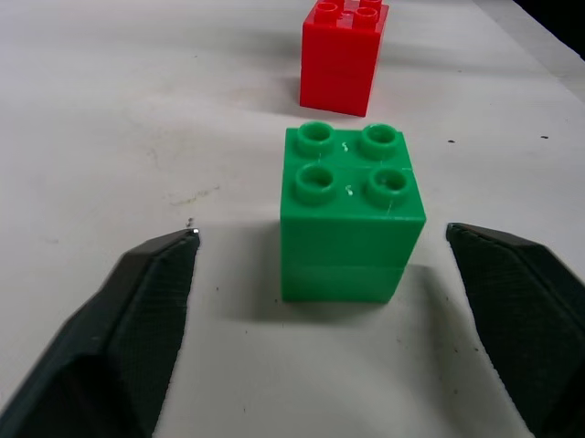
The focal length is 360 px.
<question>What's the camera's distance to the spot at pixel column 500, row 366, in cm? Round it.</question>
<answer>8 cm.</answer>
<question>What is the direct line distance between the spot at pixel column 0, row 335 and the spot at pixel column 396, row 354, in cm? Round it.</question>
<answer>11 cm.</answer>
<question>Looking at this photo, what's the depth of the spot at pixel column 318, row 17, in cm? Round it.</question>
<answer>14 cm.</answer>
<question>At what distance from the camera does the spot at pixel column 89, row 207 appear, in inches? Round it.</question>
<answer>5 in.</answer>
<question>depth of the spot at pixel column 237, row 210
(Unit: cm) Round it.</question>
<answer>13 cm.</answer>
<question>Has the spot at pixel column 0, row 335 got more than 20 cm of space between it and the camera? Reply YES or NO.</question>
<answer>NO.</answer>
